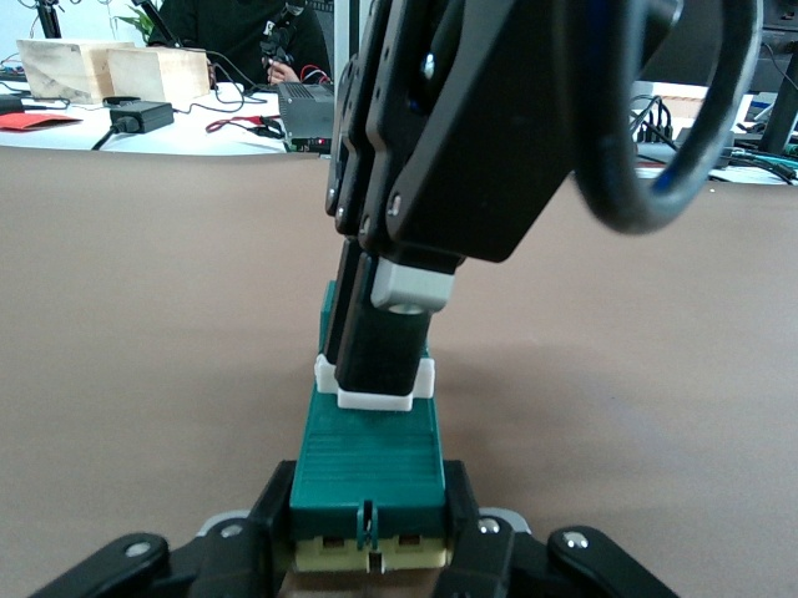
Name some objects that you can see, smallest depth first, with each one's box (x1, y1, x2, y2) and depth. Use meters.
- red paper: [0, 112, 81, 131], 0.650 m
- black power adapter: [110, 101, 175, 133], 0.663 m
- wooden block: [16, 39, 133, 103], 0.826 m
- wooden block: [108, 47, 209, 103], 0.872 m

